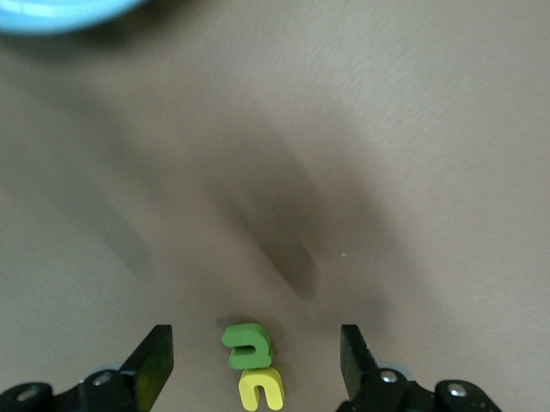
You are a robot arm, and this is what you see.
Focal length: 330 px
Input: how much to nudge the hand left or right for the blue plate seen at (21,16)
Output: 8.6 cm left.
